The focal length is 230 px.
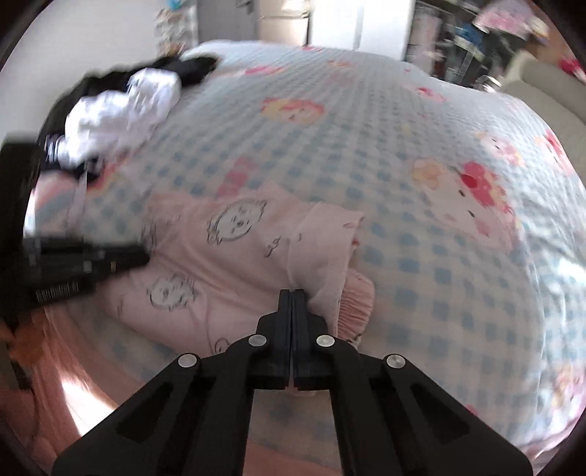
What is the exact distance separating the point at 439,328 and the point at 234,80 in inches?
25.27

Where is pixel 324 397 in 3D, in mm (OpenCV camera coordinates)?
(19, 93, 107)

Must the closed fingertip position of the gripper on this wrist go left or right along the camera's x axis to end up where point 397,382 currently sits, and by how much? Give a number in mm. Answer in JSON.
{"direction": "right", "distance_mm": 31}

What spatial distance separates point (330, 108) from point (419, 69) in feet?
3.139

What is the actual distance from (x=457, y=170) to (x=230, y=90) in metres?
0.470

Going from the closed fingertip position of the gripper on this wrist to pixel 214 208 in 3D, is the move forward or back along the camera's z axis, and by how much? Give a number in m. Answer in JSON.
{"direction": "forward", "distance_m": 0.032}

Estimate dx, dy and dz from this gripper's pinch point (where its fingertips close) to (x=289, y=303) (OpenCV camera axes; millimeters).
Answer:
(-3, -5, -23)

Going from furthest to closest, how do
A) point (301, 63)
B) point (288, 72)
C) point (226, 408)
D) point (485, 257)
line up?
point (301, 63) → point (288, 72) → point (485, 257) → point (226, 408)

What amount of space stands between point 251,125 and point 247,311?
261 millimetres

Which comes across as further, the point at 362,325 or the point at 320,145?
the point at 320,145

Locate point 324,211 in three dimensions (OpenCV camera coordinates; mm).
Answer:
(21, -18, 143)

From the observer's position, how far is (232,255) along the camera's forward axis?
13.8 cm

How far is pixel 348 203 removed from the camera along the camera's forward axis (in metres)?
0.196

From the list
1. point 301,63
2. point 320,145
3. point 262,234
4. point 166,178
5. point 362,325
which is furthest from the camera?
point 301,63

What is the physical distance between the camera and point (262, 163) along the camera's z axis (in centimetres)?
22.6

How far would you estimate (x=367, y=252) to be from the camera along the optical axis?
0.547ft

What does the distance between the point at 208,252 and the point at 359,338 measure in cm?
10.8

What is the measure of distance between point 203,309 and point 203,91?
0.507 meters

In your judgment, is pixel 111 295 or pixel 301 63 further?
pixel 301 63

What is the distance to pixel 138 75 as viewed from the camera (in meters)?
0.351

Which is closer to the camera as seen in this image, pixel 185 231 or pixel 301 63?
pixel 185 231

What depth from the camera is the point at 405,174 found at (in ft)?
0.785

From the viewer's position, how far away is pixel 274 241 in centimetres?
13.4

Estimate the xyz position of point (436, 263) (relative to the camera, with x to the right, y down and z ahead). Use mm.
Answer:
(118, 21, 157)

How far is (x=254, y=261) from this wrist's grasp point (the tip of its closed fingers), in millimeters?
33

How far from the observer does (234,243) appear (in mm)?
141

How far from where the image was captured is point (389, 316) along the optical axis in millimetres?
134
